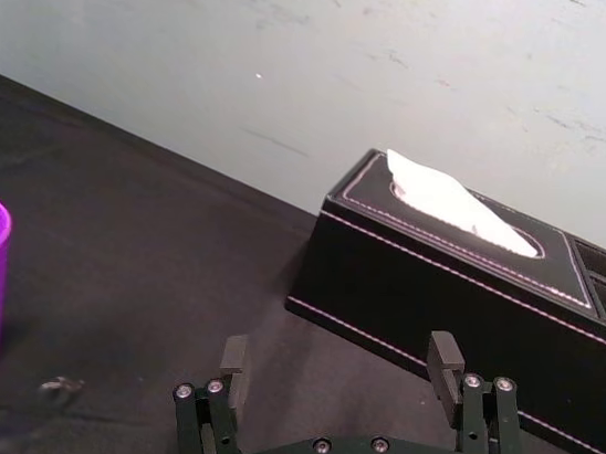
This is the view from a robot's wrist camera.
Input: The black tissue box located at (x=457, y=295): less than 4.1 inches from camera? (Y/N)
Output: N.
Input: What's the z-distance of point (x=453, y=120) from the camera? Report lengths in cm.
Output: Approximately 59.7 centimeters.
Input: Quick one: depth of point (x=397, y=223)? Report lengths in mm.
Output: Approximately 265 millimeters.
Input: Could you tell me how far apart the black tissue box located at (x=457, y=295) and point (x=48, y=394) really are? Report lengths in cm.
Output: Approximately 22.6 centimeters.
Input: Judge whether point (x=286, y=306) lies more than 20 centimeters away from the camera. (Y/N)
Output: Y.
